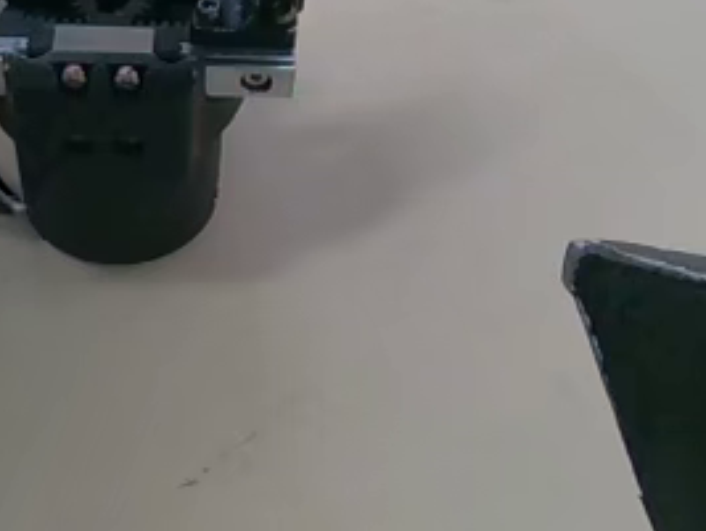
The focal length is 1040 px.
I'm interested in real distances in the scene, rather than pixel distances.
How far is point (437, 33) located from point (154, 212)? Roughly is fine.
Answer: My estimate is 0.11 m.
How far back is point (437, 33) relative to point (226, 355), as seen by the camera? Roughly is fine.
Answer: 0.06 m.
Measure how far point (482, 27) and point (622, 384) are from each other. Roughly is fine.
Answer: Looks like 0.20 m.
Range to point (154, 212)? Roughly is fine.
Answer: Estimated at 0.21 m.
